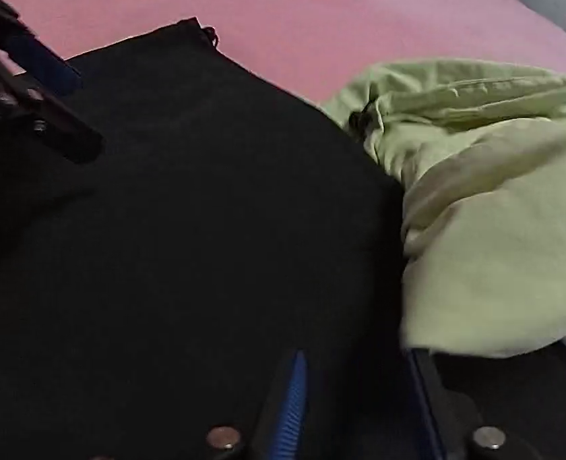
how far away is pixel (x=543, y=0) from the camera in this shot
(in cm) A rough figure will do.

Maybe 144 centimetres.

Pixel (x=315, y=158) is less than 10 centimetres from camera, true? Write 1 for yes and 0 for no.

0

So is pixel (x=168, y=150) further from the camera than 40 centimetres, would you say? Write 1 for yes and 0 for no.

0

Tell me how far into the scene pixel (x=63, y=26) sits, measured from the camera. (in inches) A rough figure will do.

Approximately 14 inches.

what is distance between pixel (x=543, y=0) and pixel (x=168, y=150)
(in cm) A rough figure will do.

roughly 204 centimetres

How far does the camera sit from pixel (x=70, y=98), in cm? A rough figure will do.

Pixel (x=70, y=98) sits about 25 centimetres away.

